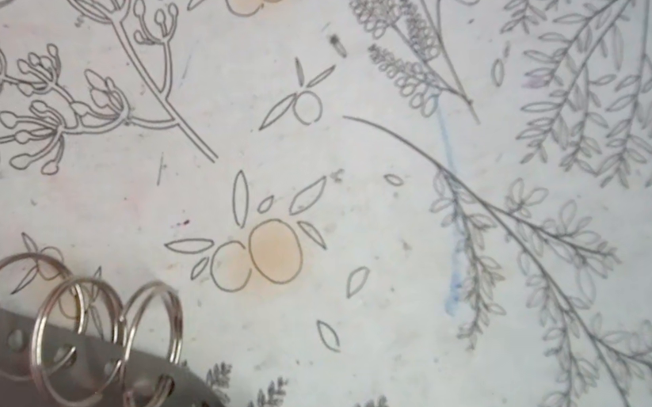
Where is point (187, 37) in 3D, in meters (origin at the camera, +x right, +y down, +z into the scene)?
(-0.031, -0.035, 0.114)

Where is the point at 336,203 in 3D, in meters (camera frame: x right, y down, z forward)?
(0.001, 0.000, 0.120)

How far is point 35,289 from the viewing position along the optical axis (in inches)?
3.96

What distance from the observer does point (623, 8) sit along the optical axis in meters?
0.144

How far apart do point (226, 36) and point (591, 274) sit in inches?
3.64

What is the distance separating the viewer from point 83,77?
10.7 cm

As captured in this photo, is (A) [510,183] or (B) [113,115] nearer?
(B) [113,115]

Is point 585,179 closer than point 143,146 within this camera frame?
No

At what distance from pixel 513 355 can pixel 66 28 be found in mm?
117

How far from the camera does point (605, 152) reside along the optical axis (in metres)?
0.139

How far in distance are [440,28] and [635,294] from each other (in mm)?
67

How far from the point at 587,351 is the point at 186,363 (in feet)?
0.278

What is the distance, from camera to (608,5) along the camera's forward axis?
143 millimetres

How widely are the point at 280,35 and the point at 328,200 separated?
36mm

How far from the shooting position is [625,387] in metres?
0.134

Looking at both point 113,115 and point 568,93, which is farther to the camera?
point 568,93

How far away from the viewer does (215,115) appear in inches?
4.50

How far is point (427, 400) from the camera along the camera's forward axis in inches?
4.81

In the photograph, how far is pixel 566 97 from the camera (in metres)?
0.137

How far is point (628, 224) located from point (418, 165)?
0.047m

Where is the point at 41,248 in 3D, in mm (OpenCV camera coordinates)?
(-60, 9, 102)
